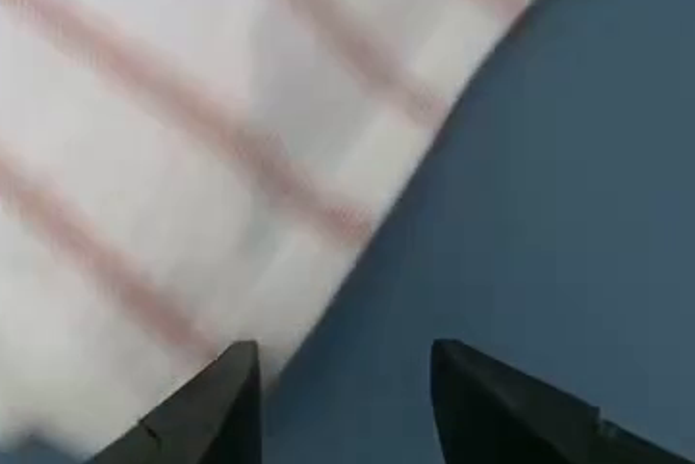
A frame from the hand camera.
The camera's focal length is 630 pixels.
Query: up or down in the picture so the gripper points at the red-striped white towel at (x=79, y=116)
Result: up
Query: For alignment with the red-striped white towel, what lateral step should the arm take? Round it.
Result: left 5 centimetres
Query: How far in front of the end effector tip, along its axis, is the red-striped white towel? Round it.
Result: approximately 4 centimetres
